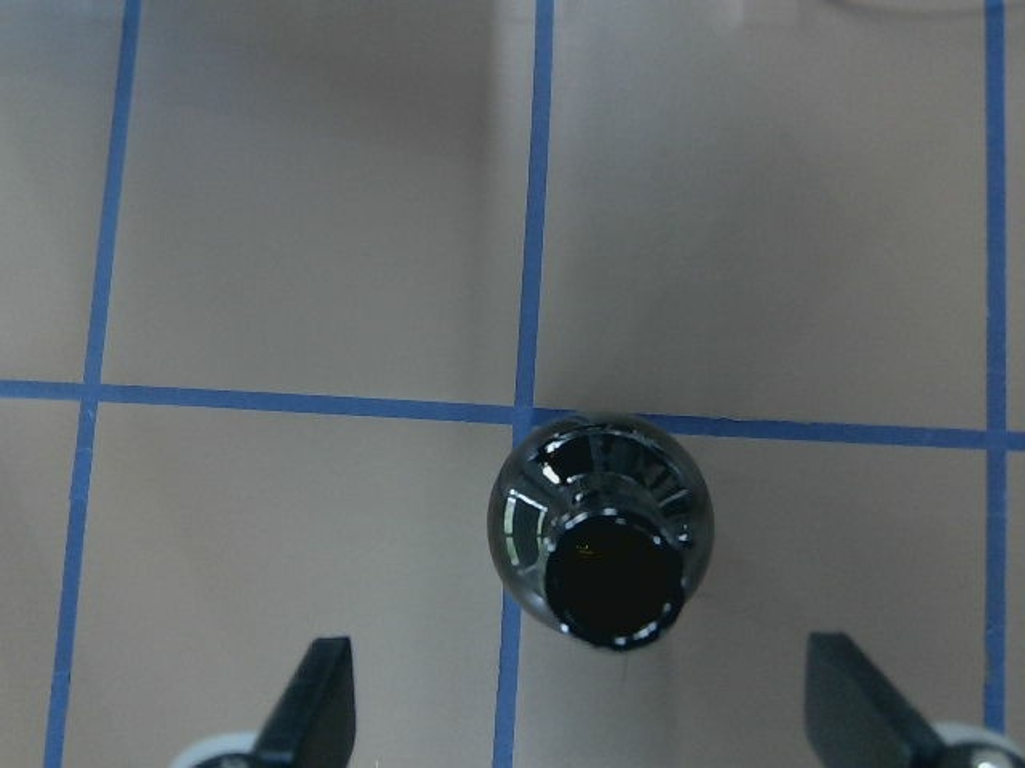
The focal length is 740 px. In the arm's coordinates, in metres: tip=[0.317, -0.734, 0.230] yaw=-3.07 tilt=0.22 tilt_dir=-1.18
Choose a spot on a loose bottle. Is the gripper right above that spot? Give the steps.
Loose bottle: at (610, 535)
Going straight down, the gripper lands at: (572, 542)
Gap right in the image ~ 0.007 m
Gap up in the image ~ 0.028 m
Image right, in the arm's axes = (cos(yaw), sin(yaw)) = (cos(-3.07), sin(-3.07)) = (-0.997, -0.072)
Image up, in the arm's axes = (-sin(yaw), cos(yaw)) = (0.072, -0.997)
Move = gap right * image right + gap up * image up = 0.007 * (-0.997, -0.072) + 0.028 * (0.072, -0.997) = (-0.005, -0.028) m
New position = tip + move = (0.317, -0.734) + (-0.005, -0.028) = (0.312, -0.762) m
Length of the move = sqrt((-0.005)**2 + (-0.028)**2) = 0.028 m
Lined up (within 0.02 m)? 0.028 >= 0.02, so no
